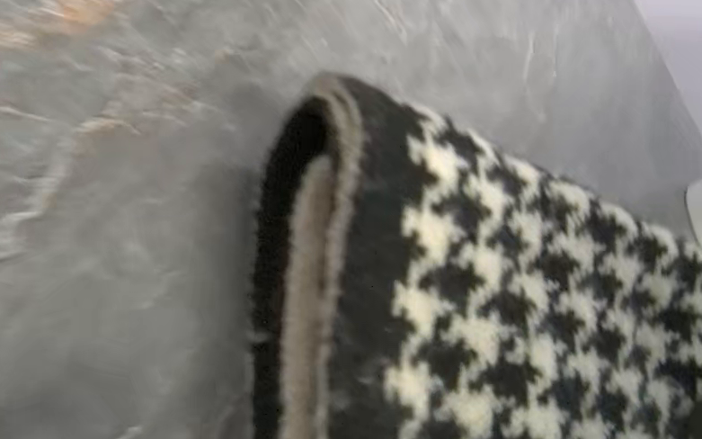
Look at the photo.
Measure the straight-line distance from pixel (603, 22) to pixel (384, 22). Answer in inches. 11.6
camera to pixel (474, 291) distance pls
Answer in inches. 6.8
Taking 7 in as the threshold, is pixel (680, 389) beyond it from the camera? Yes
